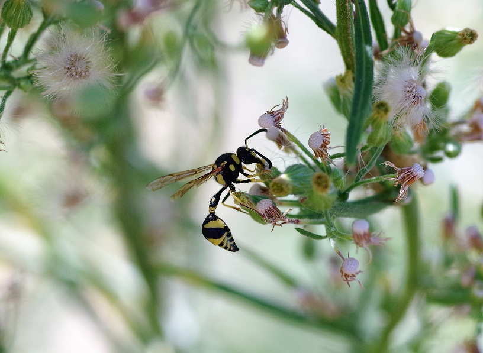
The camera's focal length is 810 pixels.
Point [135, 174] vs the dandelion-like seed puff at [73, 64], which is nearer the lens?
The dandelion-like seed puff at [73, 64].
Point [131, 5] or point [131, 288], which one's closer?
Point [131, 5].
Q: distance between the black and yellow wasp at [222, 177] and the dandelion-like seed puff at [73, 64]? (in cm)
3.4cm.
